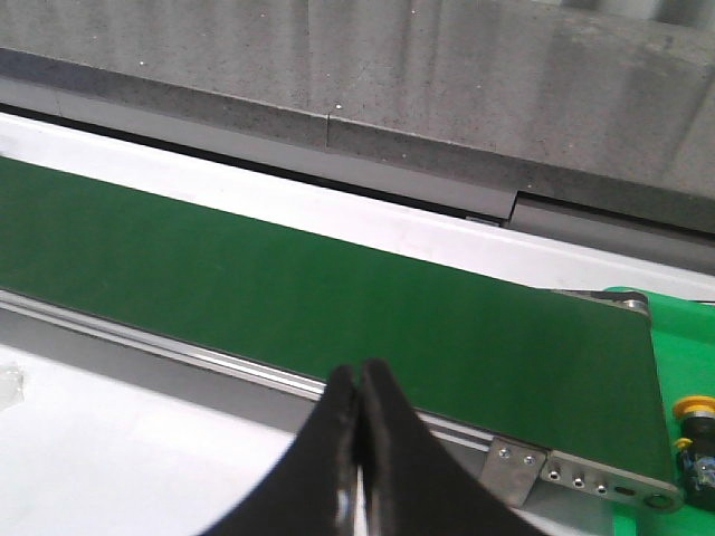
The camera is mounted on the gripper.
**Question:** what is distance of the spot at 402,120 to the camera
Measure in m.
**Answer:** ~0.613 m

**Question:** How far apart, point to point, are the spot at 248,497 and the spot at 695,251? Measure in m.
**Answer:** ~0.648 m

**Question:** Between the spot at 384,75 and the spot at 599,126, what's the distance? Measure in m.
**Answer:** ~0.265 m

